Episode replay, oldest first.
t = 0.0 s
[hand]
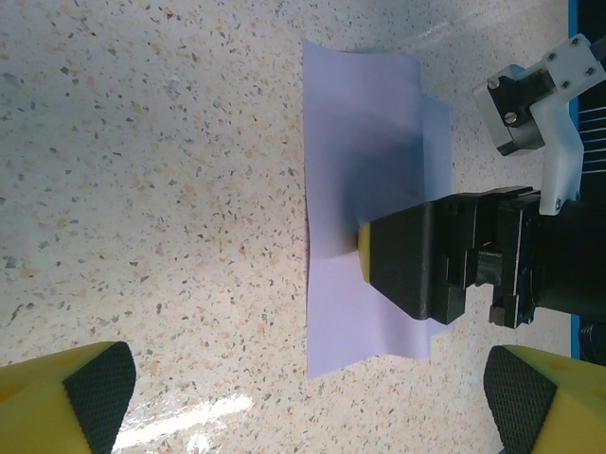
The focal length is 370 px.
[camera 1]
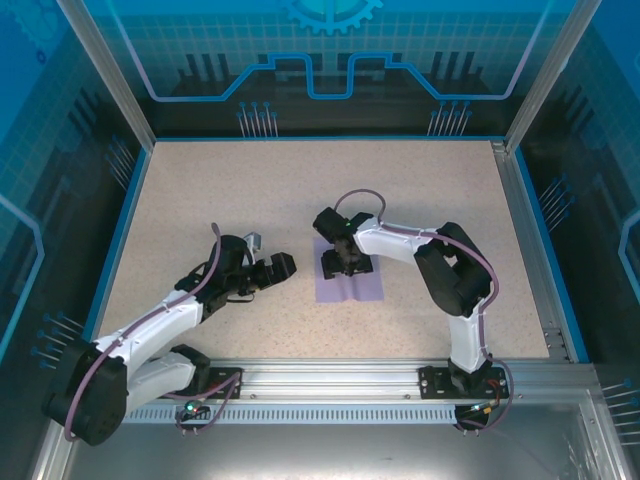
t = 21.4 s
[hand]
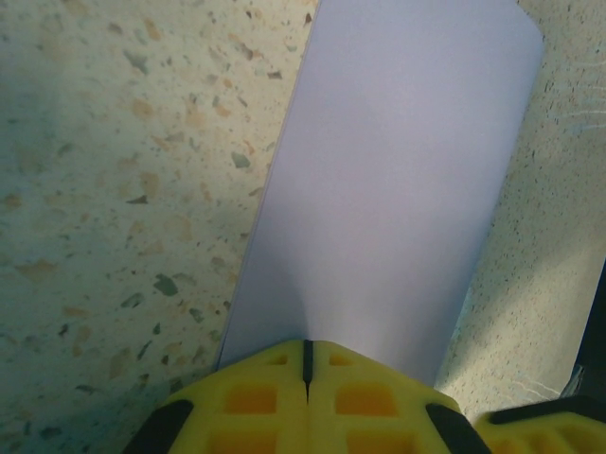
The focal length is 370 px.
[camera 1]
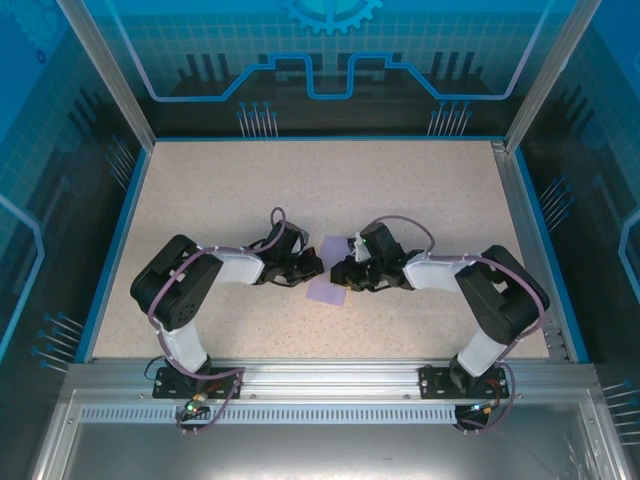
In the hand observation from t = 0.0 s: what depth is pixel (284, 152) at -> 20.1 cm
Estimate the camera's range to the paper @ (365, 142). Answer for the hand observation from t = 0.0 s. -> 24.6 cm
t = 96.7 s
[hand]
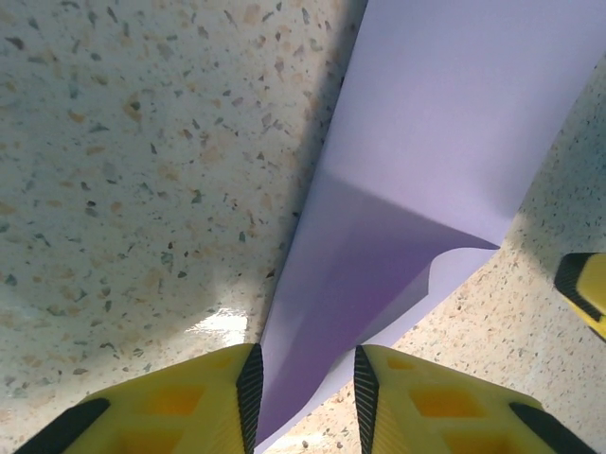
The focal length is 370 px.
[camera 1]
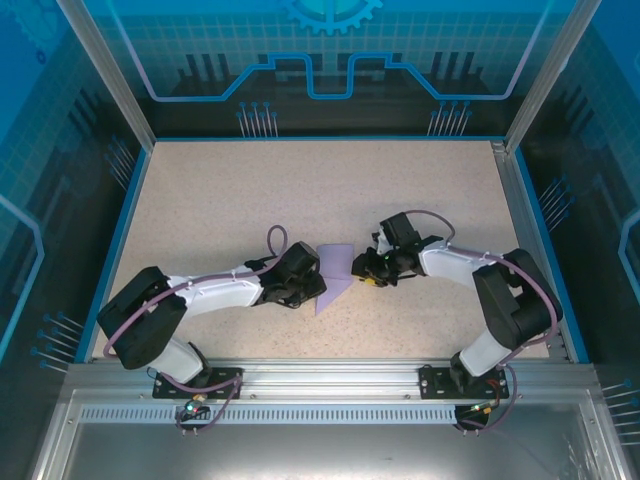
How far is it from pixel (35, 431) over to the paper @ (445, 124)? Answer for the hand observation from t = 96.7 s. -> 15.0 cm
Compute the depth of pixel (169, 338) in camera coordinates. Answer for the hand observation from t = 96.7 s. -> 10.2 cm
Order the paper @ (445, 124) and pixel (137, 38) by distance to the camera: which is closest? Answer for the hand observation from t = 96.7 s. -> Pixel (137, 38)
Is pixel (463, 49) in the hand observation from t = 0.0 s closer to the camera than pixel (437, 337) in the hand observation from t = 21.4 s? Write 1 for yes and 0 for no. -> 0
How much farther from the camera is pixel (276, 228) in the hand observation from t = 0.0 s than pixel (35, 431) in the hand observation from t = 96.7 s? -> 10.5 cm
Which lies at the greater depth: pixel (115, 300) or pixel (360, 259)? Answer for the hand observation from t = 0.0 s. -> Pixel (360, 259)
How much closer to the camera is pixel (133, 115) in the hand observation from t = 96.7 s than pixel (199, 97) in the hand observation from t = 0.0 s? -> 8.4 cm
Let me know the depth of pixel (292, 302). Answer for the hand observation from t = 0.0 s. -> 20.3 cm
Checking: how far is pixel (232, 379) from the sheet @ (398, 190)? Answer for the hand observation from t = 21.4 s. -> 6.9 cm
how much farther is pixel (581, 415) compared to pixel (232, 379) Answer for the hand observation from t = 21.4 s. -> 4.6 cm
